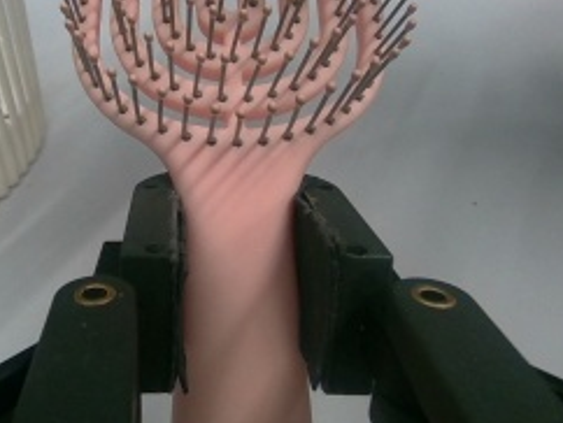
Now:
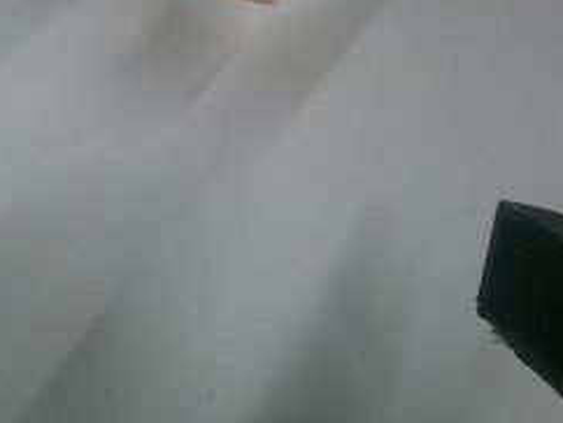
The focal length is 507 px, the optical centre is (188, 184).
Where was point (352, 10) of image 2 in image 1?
hidden
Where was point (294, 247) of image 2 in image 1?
out of view
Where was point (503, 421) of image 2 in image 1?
out of view
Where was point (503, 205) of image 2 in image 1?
on the gripper
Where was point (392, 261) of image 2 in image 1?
out of view
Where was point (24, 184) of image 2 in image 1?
out of view
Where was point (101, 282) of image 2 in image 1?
out of view
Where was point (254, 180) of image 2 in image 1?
out of view
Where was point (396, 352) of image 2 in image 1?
out of view
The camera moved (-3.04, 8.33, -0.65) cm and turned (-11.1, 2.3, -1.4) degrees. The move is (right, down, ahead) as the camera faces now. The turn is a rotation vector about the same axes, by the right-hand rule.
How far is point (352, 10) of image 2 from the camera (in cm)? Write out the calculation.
Same point in image 1: hidden, so can't triangulate
Estimated depth ≈ 19.6 cm
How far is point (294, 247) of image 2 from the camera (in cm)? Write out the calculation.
Same point in image 1: out of view, so can't triangulate
Estimated depth ≈ 14.1 cm
